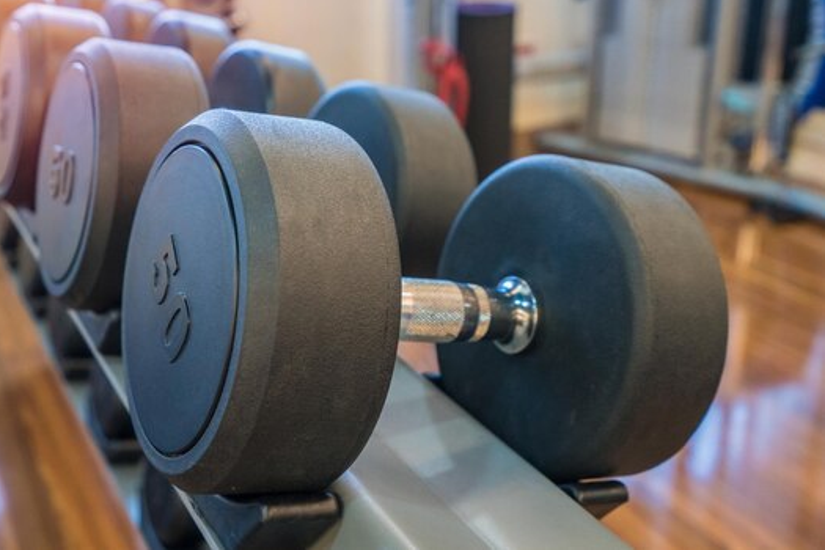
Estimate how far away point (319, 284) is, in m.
0.583
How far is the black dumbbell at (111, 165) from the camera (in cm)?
75.8
